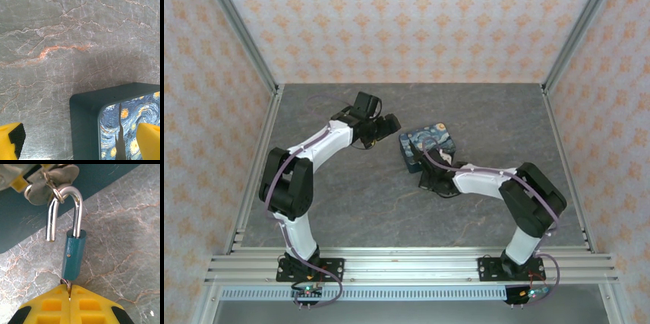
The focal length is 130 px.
<question>How much distance separates the camera from the teal padlock near <73, 253> in centimeters?</question>
<answer>7.6</answer>
<question>At what distance from the camera does the spot at pixel <52, 282> appear in centimeters?</question>
<answer>10.0</answer>
<question>From the teal padlock near <73, 253>, how far is the spot at pixel <120, 291> in centimeters?</question>
<answer>4.3</answer>
<question>Please estimate how far the spot at pixel <139, 281> lies from the spot at pixel <136, 237>. (in centimeters)</question>
<answer>2.9</answer>
<question>Estimate the camera's range to the spot at pixel <98, 237>. (in centimeters)</question>
<answer>9.0</answer>
<question>Length of the straight line joining the spot at pixel <146, 227> and the spot at pixel <52, 282> in centimeters?</question>
<answer>7.6</answer>
